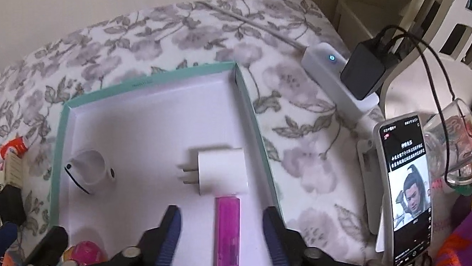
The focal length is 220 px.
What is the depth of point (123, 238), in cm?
19.6
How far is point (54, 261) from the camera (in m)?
0.10
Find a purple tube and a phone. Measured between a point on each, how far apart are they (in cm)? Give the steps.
Purple tube: pixel (226, 205), depth ≈ 20.0 cm
Phone: pixel (398, 137), depth ≈ 16.1 cm
Gap in the image plane ≈ 17.9 cm
Depth gap = 20.0 - 16.1 = 3.9 cm
Straight-line distance = √(gap in the image plane² + depth gap²) = √(17.9² + 3.9²) = 18.3 cm
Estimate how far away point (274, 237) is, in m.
0.09
